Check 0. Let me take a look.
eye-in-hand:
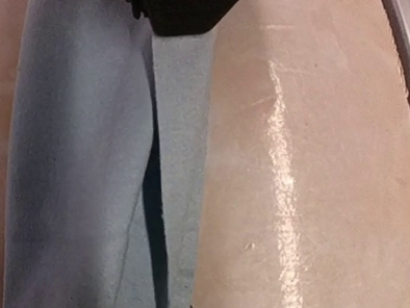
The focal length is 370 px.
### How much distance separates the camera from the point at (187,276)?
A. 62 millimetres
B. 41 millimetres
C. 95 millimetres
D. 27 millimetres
C. 95 millimetres

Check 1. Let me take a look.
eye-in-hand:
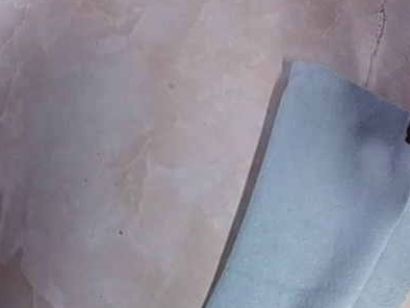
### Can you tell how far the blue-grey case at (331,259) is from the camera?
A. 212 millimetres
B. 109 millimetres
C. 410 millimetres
B. 109 millimetres

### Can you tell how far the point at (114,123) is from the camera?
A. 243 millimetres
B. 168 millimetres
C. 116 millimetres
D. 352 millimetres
C. 116 millimetres

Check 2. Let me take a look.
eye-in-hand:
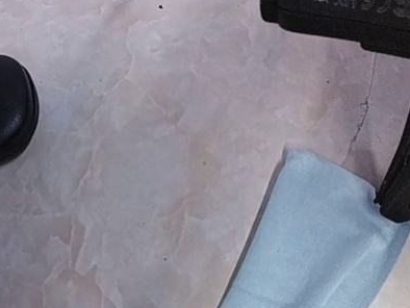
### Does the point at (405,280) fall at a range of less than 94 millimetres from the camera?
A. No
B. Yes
A. No

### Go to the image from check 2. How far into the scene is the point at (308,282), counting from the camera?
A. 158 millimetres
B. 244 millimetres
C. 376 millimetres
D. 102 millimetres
A. 158 millimetres

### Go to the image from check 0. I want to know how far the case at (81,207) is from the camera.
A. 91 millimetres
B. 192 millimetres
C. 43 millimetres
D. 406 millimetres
A. 91 millimetres

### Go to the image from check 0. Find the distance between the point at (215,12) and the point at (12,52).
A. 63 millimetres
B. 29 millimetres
A. 63 millimetres

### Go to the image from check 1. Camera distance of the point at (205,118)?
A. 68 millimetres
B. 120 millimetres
B. 120 millimetres

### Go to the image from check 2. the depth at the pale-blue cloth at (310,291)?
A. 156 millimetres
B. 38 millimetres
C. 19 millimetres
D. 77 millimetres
A. 156 millimetres

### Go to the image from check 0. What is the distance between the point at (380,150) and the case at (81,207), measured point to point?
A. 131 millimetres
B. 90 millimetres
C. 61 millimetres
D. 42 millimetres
B. 90 millimetres

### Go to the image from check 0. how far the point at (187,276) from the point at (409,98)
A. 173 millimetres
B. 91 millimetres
B. 91 millimetres

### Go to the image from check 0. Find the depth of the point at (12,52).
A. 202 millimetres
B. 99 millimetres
B. 99 millimetres

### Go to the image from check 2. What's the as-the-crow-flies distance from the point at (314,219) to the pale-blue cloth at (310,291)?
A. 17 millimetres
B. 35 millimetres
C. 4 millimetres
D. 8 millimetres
B. 35 millimetres

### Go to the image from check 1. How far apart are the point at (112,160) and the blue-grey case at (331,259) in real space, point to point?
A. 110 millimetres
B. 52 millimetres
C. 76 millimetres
C. 76 millimetres

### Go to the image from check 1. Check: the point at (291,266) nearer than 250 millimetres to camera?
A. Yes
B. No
A. Yes

